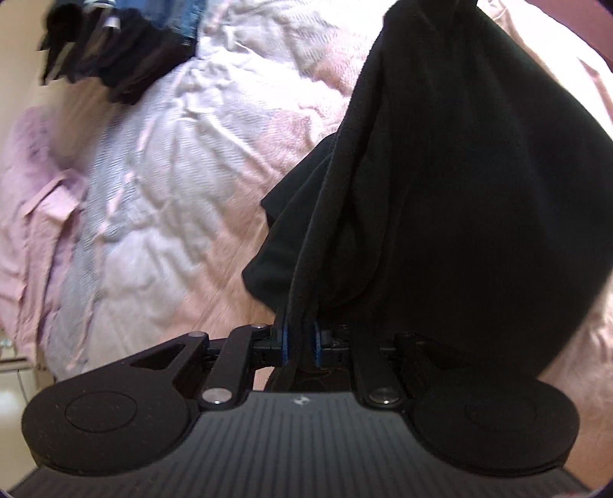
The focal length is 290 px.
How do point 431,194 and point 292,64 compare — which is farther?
point 292,64

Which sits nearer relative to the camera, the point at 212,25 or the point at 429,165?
the point at 429,165

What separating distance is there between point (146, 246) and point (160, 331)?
0.126m

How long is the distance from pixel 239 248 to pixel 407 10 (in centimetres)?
26.6

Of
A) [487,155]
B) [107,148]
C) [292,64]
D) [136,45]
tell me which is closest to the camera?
[487,155]

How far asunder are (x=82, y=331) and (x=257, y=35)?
726 millimetres

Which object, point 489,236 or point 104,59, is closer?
point 489,236

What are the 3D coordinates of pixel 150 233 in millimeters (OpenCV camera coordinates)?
(-222, -16, 376)

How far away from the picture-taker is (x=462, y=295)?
0.155 meters

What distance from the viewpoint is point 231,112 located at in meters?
0.278

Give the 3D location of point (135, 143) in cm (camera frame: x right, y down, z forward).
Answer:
(-28.1, -17.0, 39.7)

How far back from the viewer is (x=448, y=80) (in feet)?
0.424

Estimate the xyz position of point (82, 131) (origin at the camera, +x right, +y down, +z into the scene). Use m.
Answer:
(-0.522, -0.269, 0.487)

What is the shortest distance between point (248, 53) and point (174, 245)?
258mm

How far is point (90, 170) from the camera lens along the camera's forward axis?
478 mm

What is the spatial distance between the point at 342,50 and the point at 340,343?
0.830 feet

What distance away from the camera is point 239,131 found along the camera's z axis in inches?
10.88

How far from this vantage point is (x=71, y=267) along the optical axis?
53.6 centimetres

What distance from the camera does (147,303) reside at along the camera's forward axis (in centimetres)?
37.9

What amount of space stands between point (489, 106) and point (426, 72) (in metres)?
0.042

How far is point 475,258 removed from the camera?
148 mm

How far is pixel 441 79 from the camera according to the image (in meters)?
0.130

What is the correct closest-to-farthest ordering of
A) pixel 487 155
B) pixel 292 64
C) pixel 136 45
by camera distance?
pixel 487 155 < pixel 292 64 < pixel 136 45
